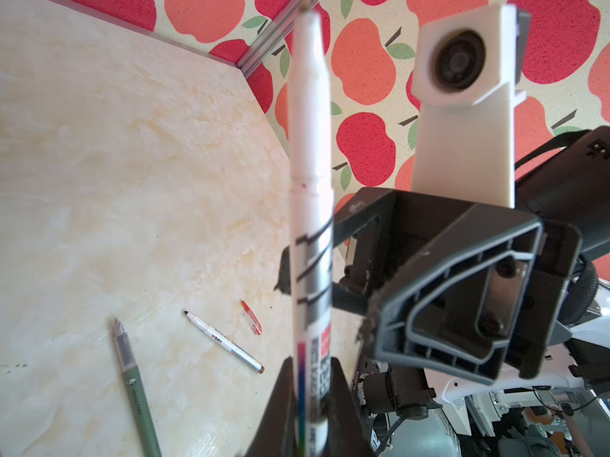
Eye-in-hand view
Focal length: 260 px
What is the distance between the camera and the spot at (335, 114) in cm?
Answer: About 68.7cm.
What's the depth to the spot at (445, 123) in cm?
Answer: About 12.5cm.
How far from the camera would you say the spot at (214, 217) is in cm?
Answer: About 40.0cm.
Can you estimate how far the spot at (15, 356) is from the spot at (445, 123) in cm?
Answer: About 32.2cm.
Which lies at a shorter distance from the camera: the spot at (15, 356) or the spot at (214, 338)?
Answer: The spot at (15, 356).
